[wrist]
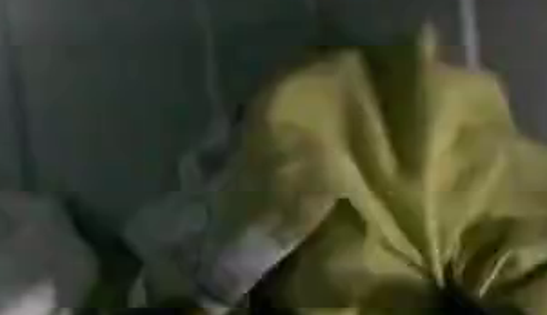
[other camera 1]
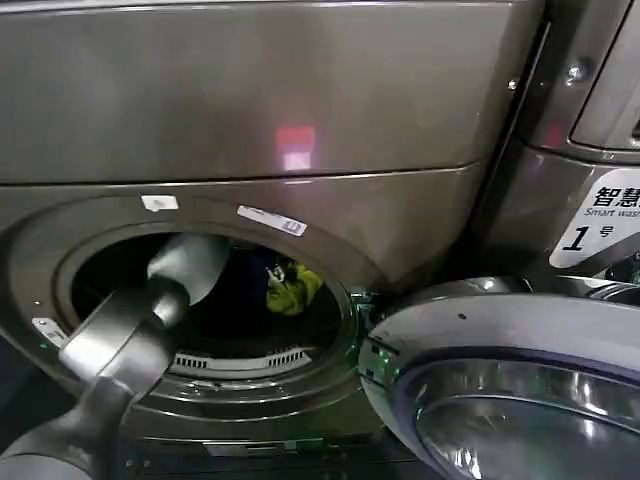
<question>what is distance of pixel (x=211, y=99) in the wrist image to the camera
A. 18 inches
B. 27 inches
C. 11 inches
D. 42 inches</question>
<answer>C. 11 inches</answer>
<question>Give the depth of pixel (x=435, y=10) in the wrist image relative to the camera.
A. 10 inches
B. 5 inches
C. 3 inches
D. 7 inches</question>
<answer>A. 10 inches</answer>
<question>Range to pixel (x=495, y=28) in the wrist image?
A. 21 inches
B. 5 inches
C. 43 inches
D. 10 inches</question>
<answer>D. 10 inches</answer>
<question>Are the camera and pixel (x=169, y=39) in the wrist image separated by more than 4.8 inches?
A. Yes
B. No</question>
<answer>A. Yes</answer>
